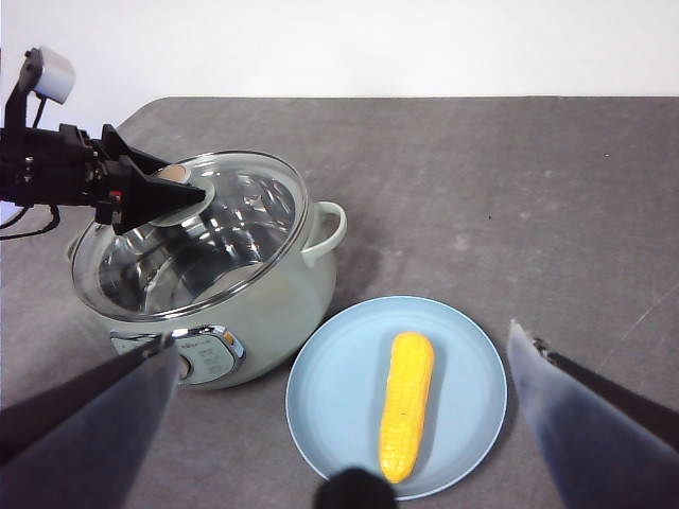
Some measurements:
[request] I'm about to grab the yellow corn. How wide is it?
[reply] 1.3 inches
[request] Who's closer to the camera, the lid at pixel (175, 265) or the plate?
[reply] the plate
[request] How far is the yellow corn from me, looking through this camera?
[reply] 16.7 inches
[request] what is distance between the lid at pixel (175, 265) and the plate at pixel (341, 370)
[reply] 9.1 inches
